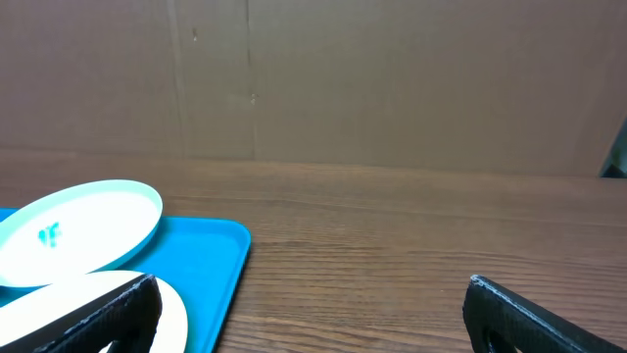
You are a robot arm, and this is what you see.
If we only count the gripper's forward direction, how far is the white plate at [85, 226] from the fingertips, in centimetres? 26.7 centimetres
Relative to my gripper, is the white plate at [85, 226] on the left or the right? left
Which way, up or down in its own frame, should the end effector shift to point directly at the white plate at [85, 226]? down
